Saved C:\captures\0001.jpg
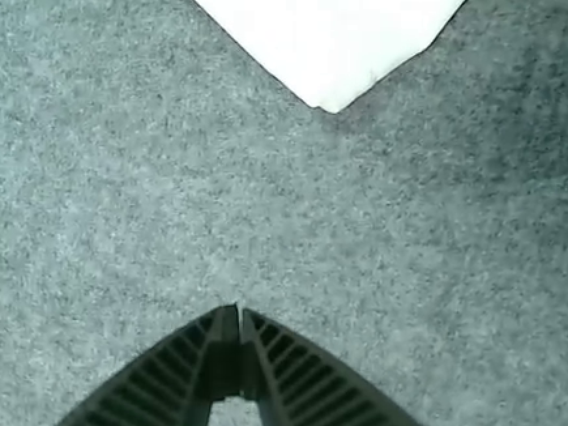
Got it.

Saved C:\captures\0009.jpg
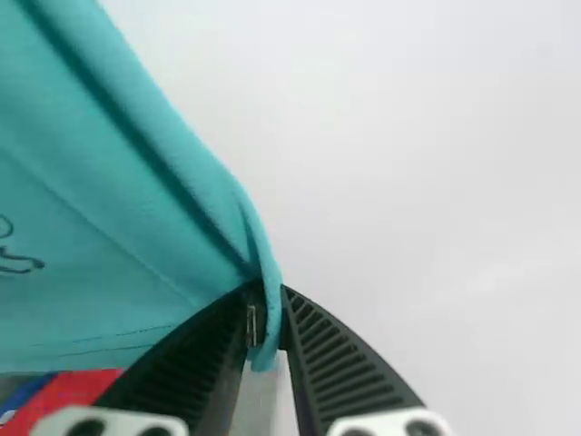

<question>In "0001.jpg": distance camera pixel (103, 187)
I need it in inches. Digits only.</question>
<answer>10.6</answer>
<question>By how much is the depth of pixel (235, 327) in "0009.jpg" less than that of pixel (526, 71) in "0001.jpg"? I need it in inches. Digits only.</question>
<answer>4.7</answer>
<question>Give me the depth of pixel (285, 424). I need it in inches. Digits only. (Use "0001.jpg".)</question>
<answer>3.7</answer>
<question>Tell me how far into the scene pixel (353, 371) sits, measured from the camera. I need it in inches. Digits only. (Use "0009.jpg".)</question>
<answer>3.6</answer>
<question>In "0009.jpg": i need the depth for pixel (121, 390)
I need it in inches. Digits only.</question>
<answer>3.2</answer>
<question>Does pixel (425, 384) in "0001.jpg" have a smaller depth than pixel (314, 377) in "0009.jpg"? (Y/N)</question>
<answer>N</answer>
